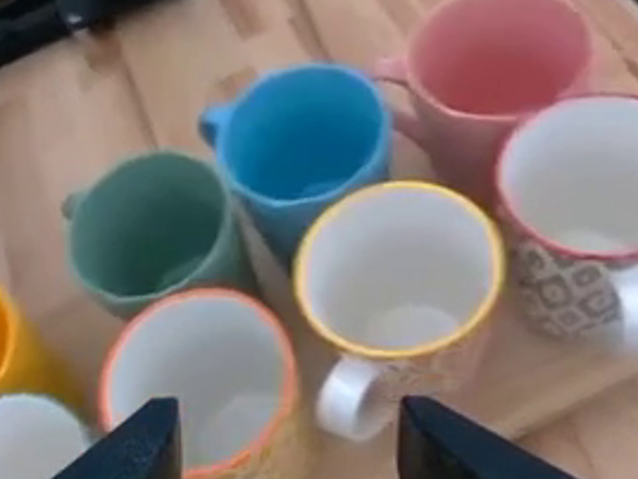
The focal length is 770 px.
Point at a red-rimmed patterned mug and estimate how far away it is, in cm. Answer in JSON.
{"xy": [608, 168], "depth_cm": 33.7}
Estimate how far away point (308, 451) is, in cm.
37.7
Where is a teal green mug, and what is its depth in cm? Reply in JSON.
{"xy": [153, 232], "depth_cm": 43.5}
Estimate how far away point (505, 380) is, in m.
0.400
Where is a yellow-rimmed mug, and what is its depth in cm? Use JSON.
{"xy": [403, 251], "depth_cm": 35.8}
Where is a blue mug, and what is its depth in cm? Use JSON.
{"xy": [296, 137], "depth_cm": 43.6}
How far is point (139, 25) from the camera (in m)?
0.685
